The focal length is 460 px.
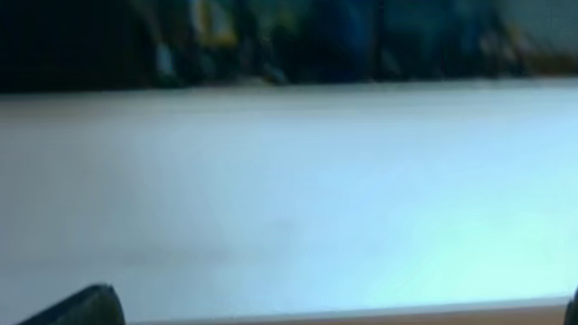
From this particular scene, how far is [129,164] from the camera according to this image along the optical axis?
2.451ft

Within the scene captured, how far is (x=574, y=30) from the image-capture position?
660 millimetres

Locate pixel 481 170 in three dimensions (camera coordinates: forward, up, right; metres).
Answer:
(0.716, -0.013, 0.314)

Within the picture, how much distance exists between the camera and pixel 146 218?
30.38 inches

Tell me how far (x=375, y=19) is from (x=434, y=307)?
0.502 m

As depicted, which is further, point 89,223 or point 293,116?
point 89,223

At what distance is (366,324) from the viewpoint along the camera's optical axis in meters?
0.772

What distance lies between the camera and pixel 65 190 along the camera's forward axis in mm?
764

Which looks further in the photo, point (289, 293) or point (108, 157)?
point (289, 293)

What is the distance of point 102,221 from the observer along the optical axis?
30.56 inches

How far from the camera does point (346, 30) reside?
68.9 cm

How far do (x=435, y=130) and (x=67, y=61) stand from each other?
1.893ft

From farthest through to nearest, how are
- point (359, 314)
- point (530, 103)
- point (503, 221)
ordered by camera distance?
1. point (359, 314)
2. point (503, 221)
3. point (530, 103)

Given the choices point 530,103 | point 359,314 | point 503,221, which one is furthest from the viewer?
point 359,314

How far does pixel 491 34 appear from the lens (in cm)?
67.3

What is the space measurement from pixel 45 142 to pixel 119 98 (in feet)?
0.413

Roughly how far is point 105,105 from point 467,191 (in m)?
0.583

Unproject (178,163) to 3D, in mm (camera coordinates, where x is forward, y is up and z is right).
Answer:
(742, 0, -167)

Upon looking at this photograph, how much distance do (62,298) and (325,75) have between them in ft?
1.869

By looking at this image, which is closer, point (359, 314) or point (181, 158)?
point (181, 158)

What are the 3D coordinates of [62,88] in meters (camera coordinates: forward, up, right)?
(0.756, 0.116, -0.345)

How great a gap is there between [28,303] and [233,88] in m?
0.496

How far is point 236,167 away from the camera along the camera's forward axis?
738 millimetres
